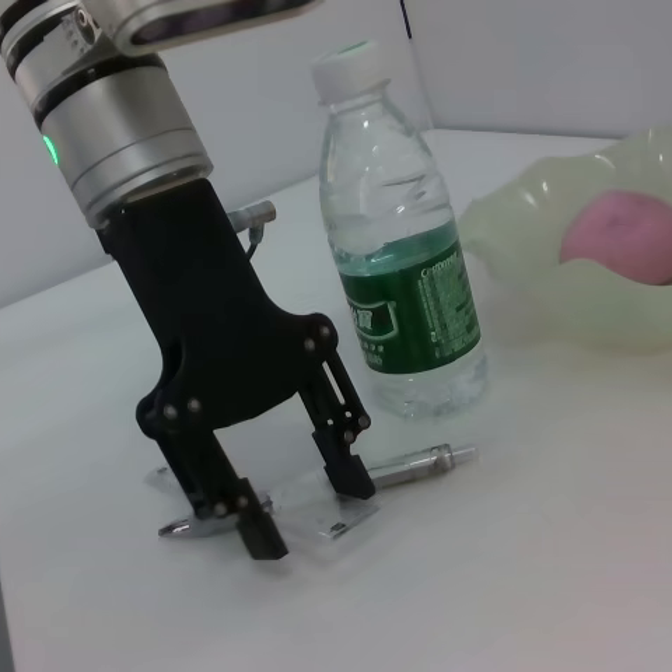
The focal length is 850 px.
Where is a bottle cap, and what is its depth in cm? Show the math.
Position in the image: (346, 73)
Edges: (315, 84), (380, 62)
Size in the image = √((380 - 315)² + (84 - 62)²) = 69 px
Actual size ≈ 2.9 cm
Depth = focal length · actual size / size in the image = 850 · 2.9 / 69 = 35.7 cm
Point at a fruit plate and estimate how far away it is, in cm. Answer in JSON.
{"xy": [514, 227], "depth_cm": 51.7}
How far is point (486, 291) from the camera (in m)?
0.54
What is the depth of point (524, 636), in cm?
28.4
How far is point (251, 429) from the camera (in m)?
0.48
